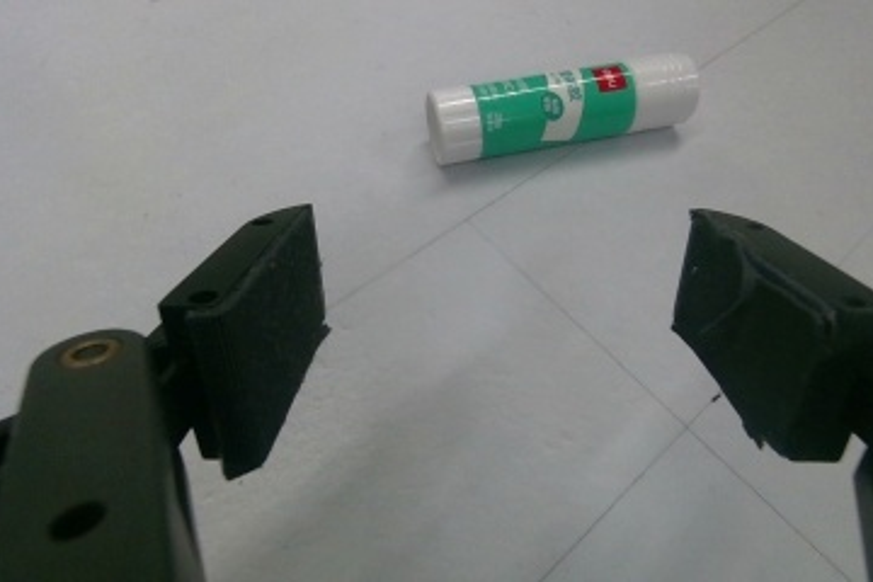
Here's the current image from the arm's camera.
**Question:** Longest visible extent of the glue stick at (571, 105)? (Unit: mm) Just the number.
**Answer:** 96

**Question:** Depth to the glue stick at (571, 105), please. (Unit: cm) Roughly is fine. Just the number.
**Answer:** 18

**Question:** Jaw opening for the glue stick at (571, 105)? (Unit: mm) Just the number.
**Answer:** 24

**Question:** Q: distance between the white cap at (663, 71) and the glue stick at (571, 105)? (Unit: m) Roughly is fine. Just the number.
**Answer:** 0.04

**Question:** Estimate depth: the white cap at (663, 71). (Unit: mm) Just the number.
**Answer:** 184

